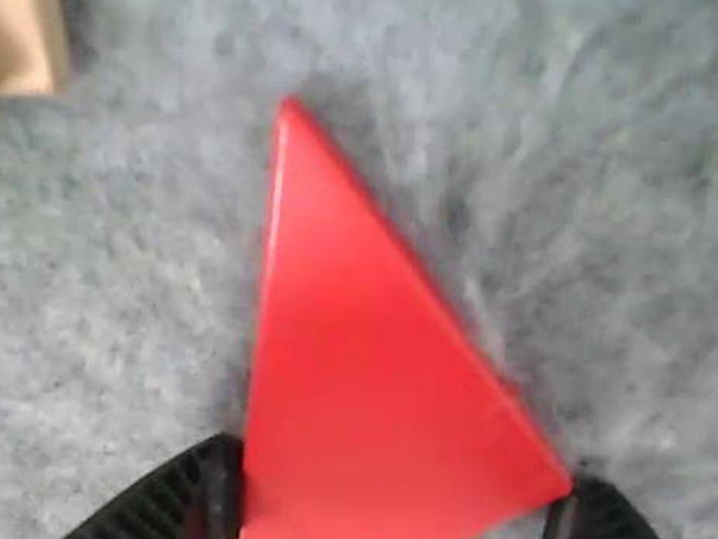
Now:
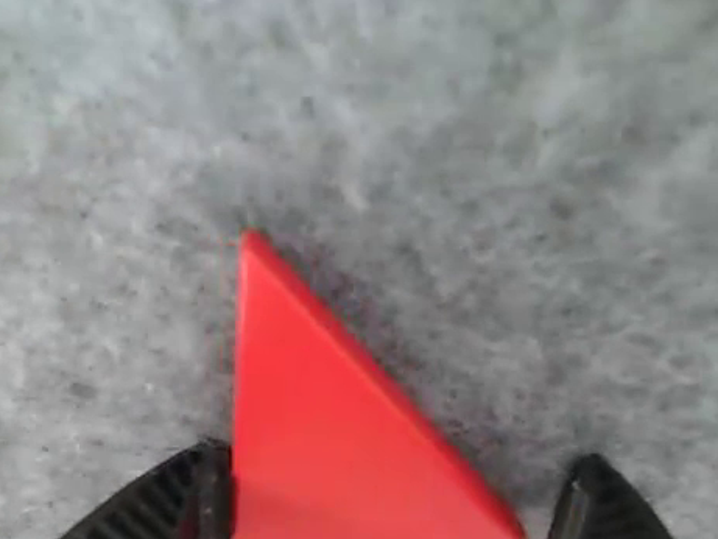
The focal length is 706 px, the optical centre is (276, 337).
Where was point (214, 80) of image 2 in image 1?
out of view
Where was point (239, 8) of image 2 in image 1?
out of view
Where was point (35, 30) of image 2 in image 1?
out of view
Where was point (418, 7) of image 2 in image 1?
out of view
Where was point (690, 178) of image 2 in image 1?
out of view
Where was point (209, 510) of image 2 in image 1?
on the gripper
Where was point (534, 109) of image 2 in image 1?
out of view
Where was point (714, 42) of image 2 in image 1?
out of view
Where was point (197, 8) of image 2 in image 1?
out of view
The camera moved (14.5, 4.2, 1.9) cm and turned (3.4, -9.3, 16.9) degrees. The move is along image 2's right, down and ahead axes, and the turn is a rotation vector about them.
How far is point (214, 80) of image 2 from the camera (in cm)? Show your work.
Same point in image 1: out of view, so can't triangulate
Estimated depth ≈ 7.9 cm
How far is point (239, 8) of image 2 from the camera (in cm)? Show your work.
Same point in image 1: out of view, so can't triangulate
Estimated depth ≈ 7.5 cm
